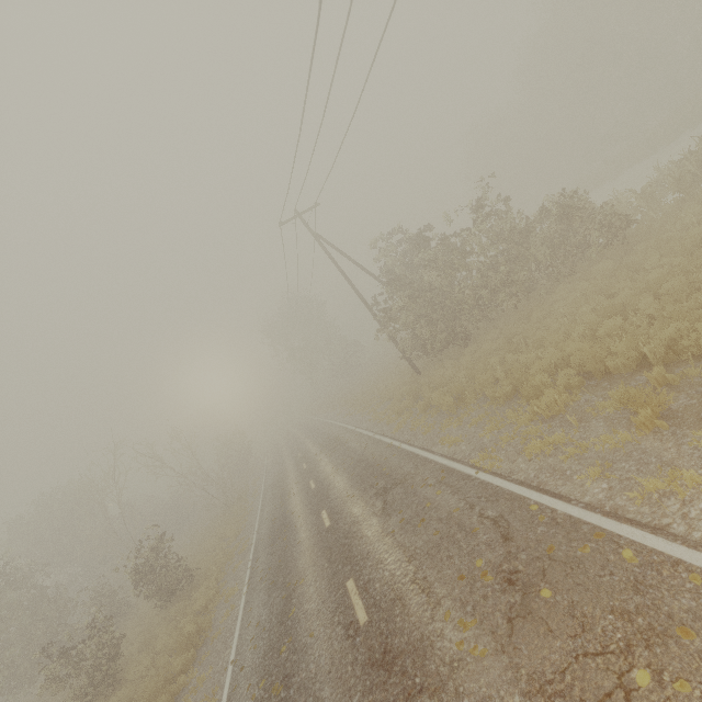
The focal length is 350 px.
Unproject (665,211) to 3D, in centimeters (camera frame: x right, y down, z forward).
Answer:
(1187, -528, 1326)

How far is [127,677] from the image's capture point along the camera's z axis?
12.2 meters

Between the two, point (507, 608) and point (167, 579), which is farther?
point (167, 579)

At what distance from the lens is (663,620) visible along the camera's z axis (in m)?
3.46

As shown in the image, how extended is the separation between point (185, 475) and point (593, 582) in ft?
99.1

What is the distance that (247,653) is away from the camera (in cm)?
848

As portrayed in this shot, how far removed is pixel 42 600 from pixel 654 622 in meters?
29.6

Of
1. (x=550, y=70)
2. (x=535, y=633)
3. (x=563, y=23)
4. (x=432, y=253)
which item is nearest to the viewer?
(x=535, y=633)

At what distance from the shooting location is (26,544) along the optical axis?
98.3ft

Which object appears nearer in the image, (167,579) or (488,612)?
(488,612)

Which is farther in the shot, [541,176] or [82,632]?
[541,176]

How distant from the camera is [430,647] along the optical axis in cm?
495

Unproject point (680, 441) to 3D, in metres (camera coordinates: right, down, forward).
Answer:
(4.87, 1.34, 5.19)

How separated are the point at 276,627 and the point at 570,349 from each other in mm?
10096

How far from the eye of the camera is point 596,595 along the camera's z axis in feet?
13.3

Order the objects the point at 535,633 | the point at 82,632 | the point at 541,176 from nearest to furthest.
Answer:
the point at 535,633 → the point at 82,632 → the point at 541,176

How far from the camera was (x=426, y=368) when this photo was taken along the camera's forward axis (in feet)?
69.7

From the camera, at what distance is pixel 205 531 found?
28750 mm
